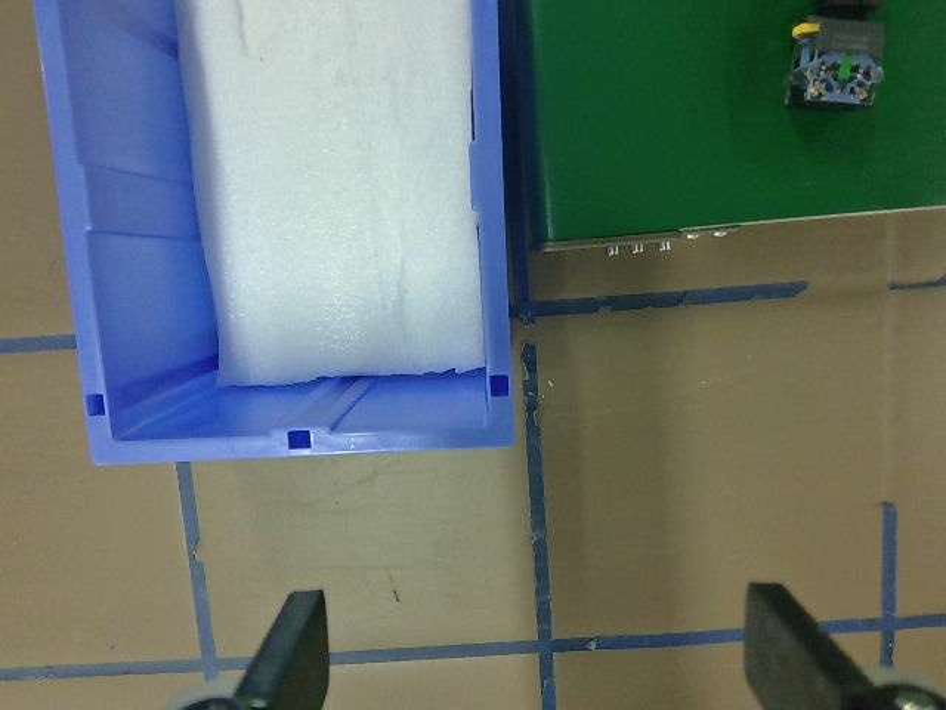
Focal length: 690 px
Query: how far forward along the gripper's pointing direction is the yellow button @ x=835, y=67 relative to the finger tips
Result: Along the tool axis, the yellow button @ x=835, y=67 sits beyond the tool tip by 21.2 cm.
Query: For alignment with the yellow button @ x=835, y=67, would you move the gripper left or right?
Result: With the gripper as reference, the yellow button @ x=835, y=67 sits to the right.
